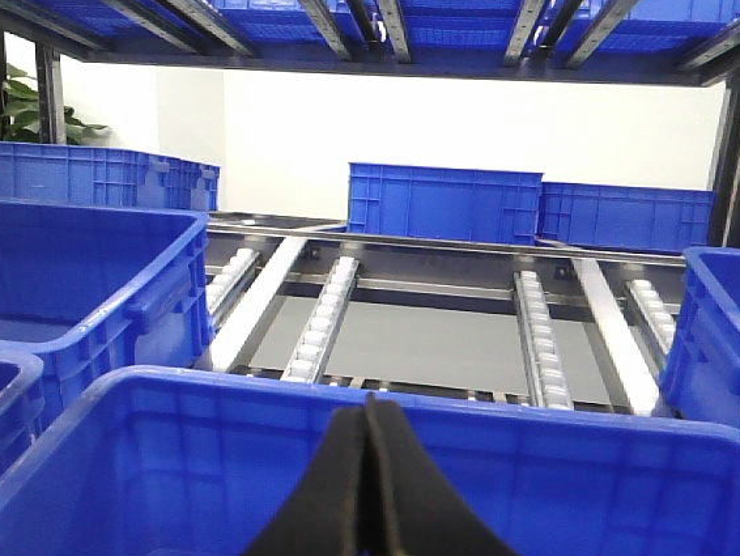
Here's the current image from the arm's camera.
(1) Find the distance between the spot at [459, 555] and the camera. Roughly is fine.
Solution: Approximately 0.07 meters
(2) Who's closer to the camera, the spot at [93, 51] or the spot at [21, 332]?
Solution: The spot at [21, 332]
(3) Say the depth of the spot at [168, 462]. Roughly is fine.
Solution: Approximately 0.47 meters
